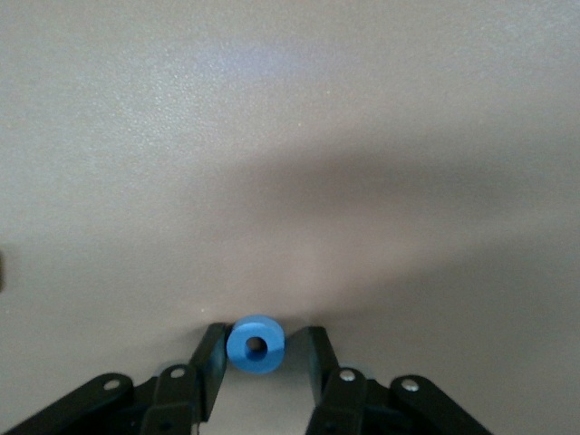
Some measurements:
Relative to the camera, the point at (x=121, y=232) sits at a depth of 5.9 inches.
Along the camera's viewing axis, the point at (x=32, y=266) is 6.1 inches out.
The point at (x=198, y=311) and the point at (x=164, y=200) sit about 2.0 inches from each other.
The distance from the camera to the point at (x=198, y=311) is 6.1 inches.
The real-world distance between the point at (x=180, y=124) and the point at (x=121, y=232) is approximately 2.1 inches.
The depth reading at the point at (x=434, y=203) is 5.5 inches.
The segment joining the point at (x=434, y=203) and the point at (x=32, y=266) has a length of 6.9 inches.
